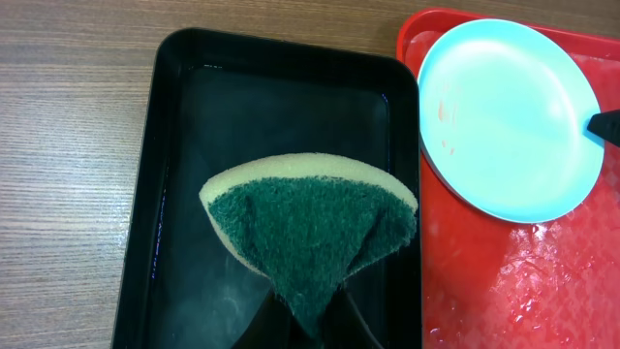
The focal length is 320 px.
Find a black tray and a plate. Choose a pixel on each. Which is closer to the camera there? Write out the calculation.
Black tray: pixel (175, 174), depth ≈ 22.9 cm
Plate: pixel (504, 116), depth ≈ 29.3 cm
Depths: 22.9 < 29.3
Answer: black tray
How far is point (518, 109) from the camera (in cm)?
29.7
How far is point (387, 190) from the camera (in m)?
0.077
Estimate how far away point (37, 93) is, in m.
0.226
